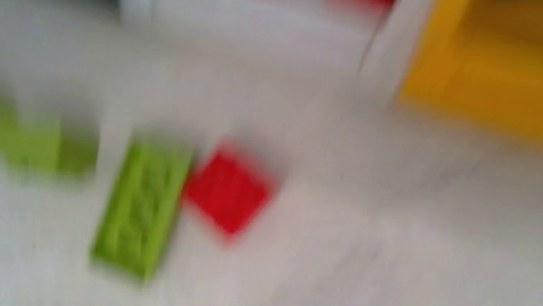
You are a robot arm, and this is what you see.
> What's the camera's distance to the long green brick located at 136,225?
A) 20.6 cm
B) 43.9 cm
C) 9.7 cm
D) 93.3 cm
A
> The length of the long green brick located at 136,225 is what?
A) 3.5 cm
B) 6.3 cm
B
